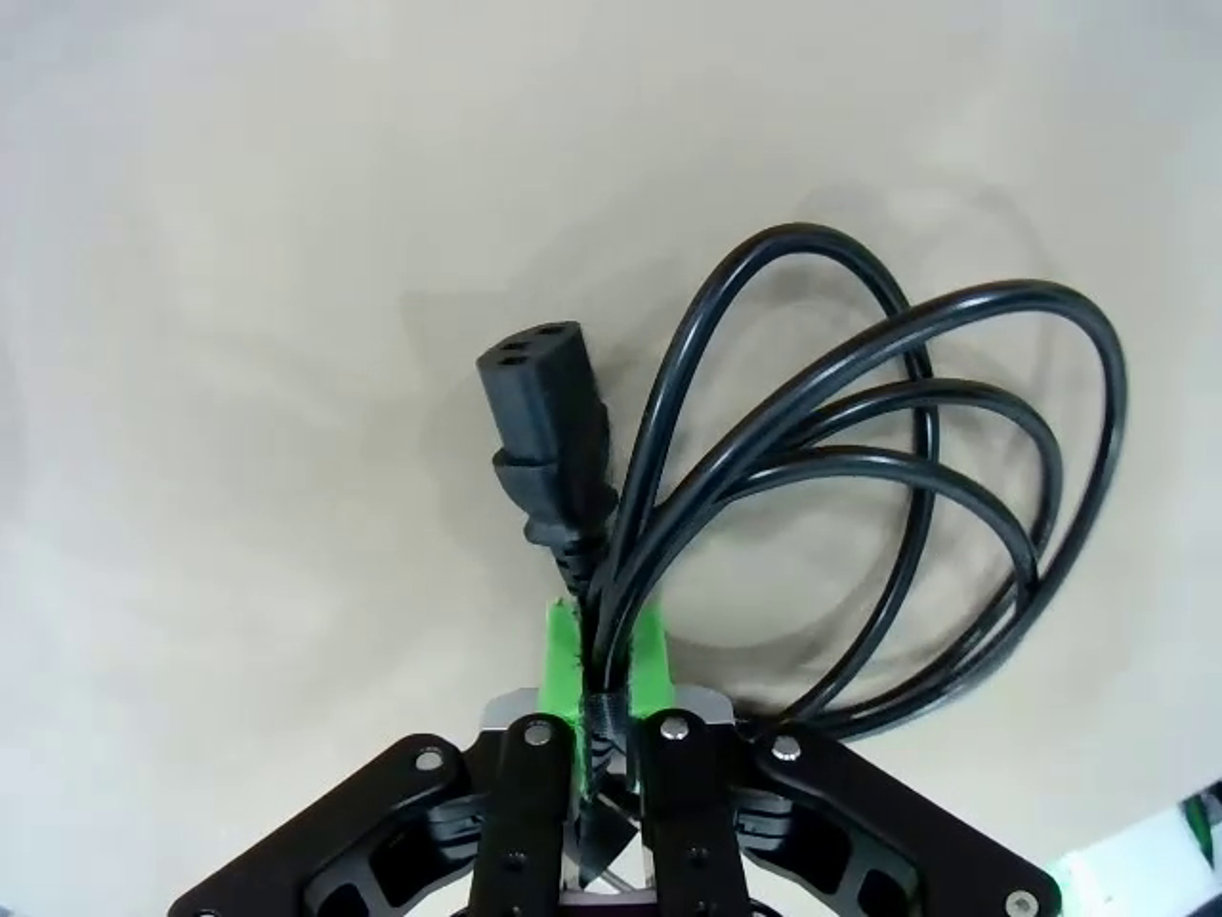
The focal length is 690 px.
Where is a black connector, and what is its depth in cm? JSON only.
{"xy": [548, 411], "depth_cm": 12.0}
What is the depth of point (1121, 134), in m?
0.13
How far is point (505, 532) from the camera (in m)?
0.16
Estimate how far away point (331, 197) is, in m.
0.13
